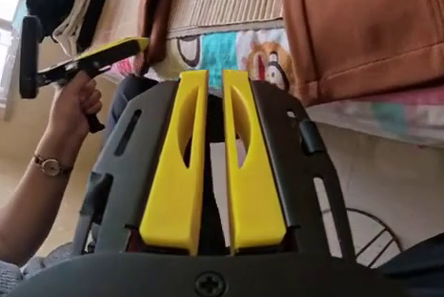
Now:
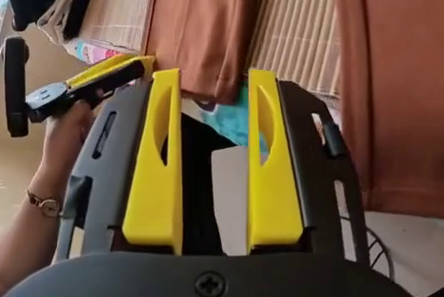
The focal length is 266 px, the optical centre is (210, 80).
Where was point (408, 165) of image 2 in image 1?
[342, 51]
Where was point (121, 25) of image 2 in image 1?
[127, 23]
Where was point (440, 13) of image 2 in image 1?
out of view
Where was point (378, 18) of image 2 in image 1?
out of view
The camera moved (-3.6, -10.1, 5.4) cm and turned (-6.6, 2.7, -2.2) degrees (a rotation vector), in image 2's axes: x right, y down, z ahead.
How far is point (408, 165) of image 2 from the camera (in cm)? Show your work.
In image 1: (342, 51)
Lens distortion: too large to triangulate
Estimated depth ~ 14.9 cm
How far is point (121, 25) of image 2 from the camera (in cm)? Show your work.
In image 1: (127, 23)
Lens distortion: small
Without the rotation = (127, 23) rotated by (6.6, -2.7, 2.2) degrees = (113, -15)
Shift in y = -15 - 25 = -40 px
Pixels from centre = -15 - 80 = -95 px
Depth = (focal length * move down - pixels from centre * move ahead) / shift = (266 * (-10.1) - (-95) * 5.4) / (-40) = (-2686.6 - (-513)) / (-40) = -2173.6 / (-40) = 54.3 cm
